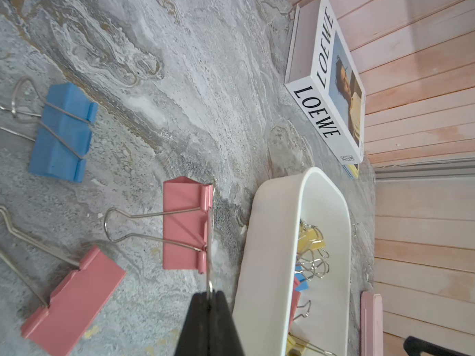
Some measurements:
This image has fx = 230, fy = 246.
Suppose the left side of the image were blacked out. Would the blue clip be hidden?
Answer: Yes.
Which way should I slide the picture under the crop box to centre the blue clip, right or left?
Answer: Right.
